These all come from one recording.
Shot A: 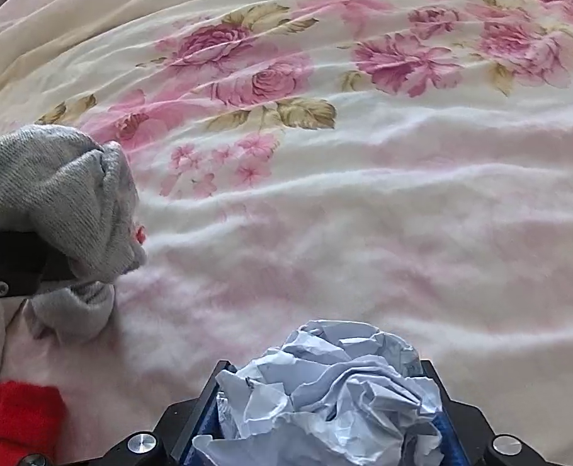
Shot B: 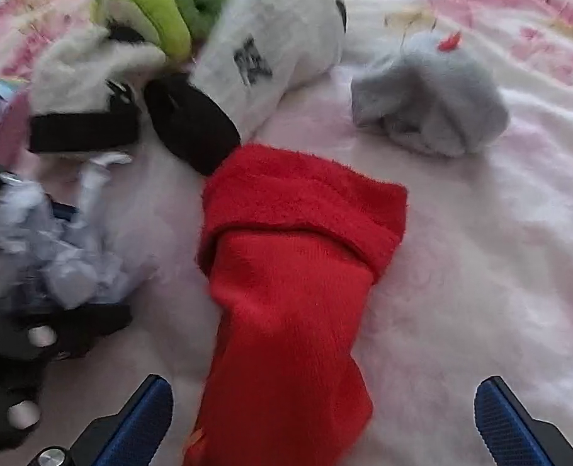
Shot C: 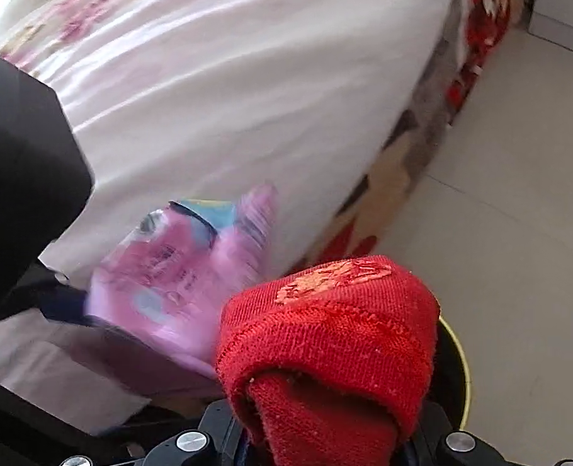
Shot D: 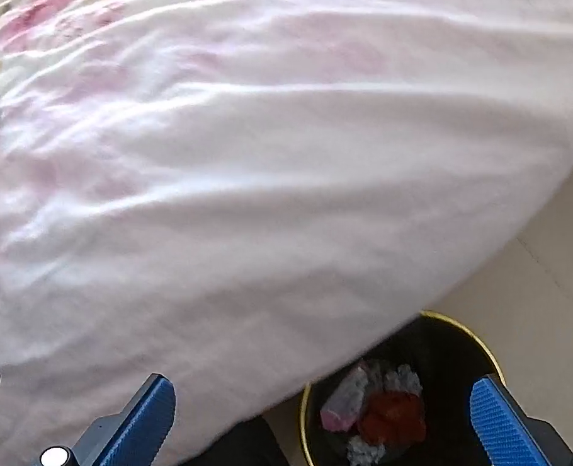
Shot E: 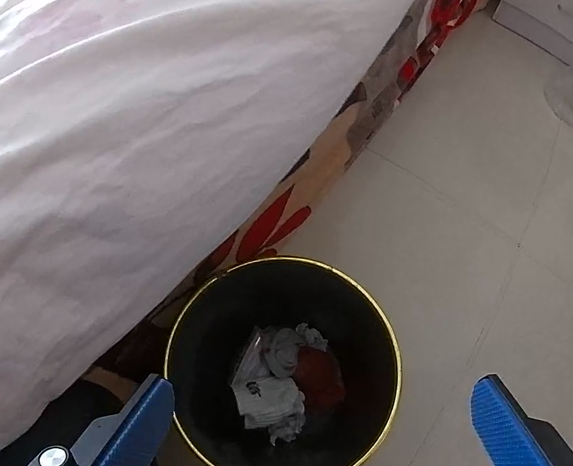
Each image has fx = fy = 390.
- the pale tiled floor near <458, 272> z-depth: 670 mm
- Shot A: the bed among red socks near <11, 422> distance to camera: 147 mm
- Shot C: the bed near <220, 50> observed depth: 275 mm
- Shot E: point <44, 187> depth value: 186 mm
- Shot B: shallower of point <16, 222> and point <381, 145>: Point <16, 222>
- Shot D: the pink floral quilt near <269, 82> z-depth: 217 mm
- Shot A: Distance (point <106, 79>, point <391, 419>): 427 mm
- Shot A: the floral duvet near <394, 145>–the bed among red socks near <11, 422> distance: 289 mm
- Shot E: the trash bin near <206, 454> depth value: 337 mm
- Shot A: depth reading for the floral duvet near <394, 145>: 254 mm
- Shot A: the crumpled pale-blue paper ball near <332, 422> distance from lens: 78 mm
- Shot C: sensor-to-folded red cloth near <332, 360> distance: 73 mm
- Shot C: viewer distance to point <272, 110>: 271 mm
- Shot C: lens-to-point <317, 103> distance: 282 mm
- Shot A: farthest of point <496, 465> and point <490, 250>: Point <490, 250>
